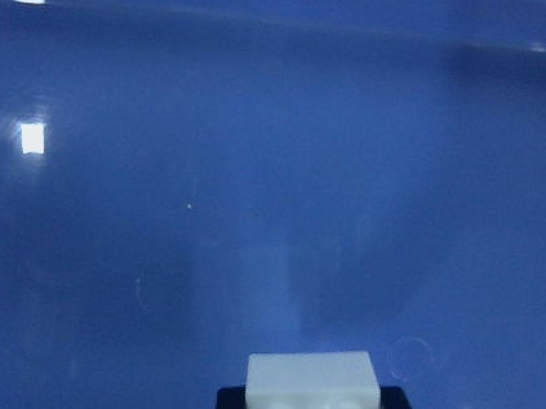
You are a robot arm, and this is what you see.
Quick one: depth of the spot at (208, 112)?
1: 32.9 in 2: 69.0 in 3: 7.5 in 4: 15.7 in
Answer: 3
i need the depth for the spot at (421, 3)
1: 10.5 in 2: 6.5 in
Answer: 2
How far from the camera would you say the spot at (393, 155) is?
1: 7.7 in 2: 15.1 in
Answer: 1
